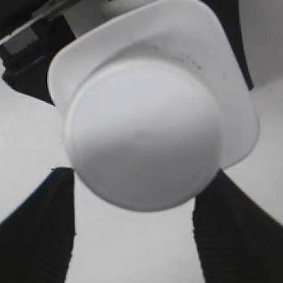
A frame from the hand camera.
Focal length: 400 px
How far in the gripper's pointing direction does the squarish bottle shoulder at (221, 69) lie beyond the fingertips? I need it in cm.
1 centimetre

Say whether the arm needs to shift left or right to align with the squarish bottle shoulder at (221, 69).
right

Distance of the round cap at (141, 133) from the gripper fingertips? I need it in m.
0.03 metres

